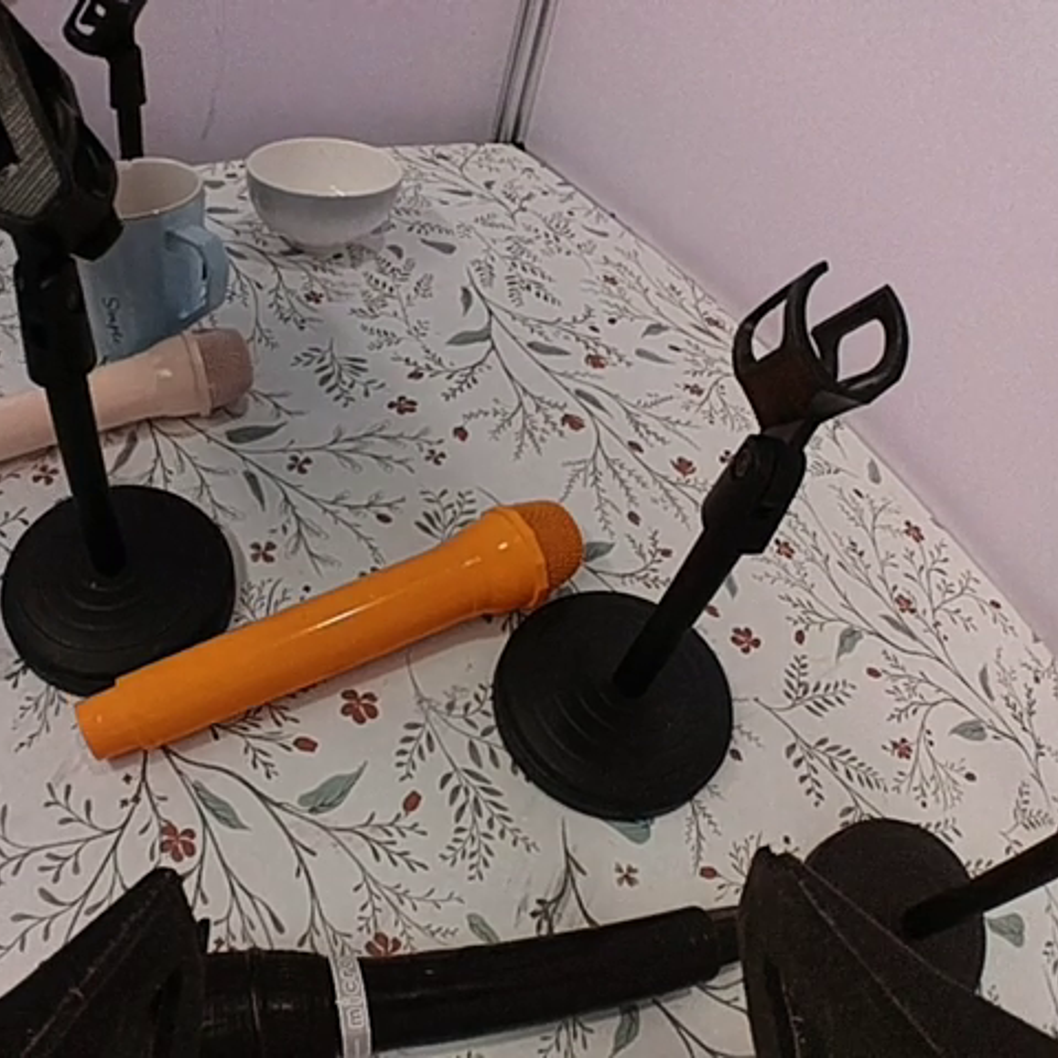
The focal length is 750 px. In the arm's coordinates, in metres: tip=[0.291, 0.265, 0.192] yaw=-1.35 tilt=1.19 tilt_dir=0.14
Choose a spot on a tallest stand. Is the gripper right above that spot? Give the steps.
Tallest stand: at (613, 699)
Spot straight below the gripper: (386, 1007)
Offset right in the image ~ 0.093 m
Offset up in the image ~ 0.128 m
Image right, in the arm's axes = (cos(yaw), sin(yaw)) = (cos(-1.35), sin(-1.35)) = (0.219, -0.976)
Image up, in the arm's axes = (-sin(yaw), cos(yaw)) = (0.976, 0.219)
Move = offset right * image right + offset up * image up = 0.093 * (0.219, -0.976) + 0.128 * (0.976, 0.219) = (0.145, -0.063) m
Goal = tip + move = (0.291, 0.265) + (0.145, -0.063) = (0.436, 0.202) m
Distance to move = sqrt(0.145**2 + (-0.063)**2) = 0.158 m
Lined up (within 0.02 m)? 0.158 >= 0.02, so no
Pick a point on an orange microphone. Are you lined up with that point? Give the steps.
Orange microphone: at (519, 552)
Spot straight below the gripper: (386, 1007)
Offset right in the image ~ 0.051 m
Offset up in the image ~ 0.185 m
Image right, in the arm's axes = (cos(yaw), sin(yaw)) = (cos(-1.35), sin(-1.35)) = (0.219, -0.976)
Image up, in the arm's axes = (-sin(yaw), cos(yaw)) = (0.976, 0.219)
Move = offset right * image right + offset up * image up = 0.051 * (0.219, -0.976) + 0.185 * (0.976, 0.219) = (0.192, -0.009) m
Goal = tip + move = (0.291, 0.265) + (0.192, -0.009) = (0.483, 0.256) m
Distance to move = sqrt(0.192**2 + (-0.009)**2) = 0.192 m
Lined up (within 0.02 m)? 0.192 >= 0.02, so no
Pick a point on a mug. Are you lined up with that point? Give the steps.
Mug: at (162, 276)
Spot straight below the gripper: (386, 1007)
Offset right in the image ~ -0.143 m
Offset up in the image ~ 0.329 m
Image right, in the arm's axes = (cos(yaw), sin(yaw)) = (cos(-1.35), sin(-1.35)) = (0.219, -0.976)
Image up, in the arm's axes = (-sin(yaw), cos(yaw)) = (0.976, 0.219)
Move = offset right * image right + offset up * image up = -0.143 * (0.219, -0.976) + 0.329 * (0.976, 0.219) = (0.290, 0.212) m
Goal = tip + move = (0.291, 0.265) + (0.290, 0.212) = (0.581, 0.477) m
Distance to move = sqrt(0.290**2 + 0.212**2) = 0.359 m
Lined up (within 0.02 m)? 0.359 >= 0.02, so no
